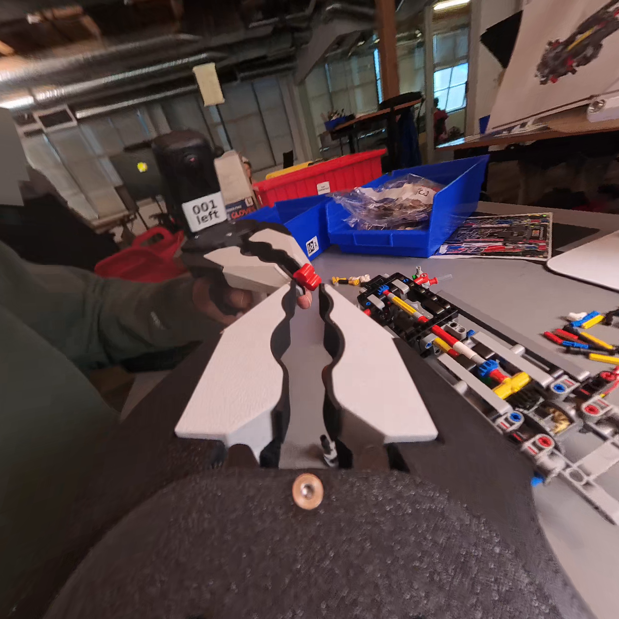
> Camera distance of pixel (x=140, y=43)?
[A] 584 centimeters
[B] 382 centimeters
[B] 382 centimeters
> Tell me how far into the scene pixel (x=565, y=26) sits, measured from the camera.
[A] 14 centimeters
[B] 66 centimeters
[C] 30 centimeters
[C] 30 centimeters
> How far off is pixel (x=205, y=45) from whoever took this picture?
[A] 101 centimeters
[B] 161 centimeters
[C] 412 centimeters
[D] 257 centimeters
[C] 412 centimeters
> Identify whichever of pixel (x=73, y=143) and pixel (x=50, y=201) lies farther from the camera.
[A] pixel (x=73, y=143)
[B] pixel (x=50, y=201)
[A] pixel (x=73, y=143)
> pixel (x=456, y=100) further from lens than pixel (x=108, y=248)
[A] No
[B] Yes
[B] Yes
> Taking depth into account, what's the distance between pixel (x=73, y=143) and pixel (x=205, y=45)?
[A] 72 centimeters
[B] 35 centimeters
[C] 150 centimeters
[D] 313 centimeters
[D] 313 centimeters
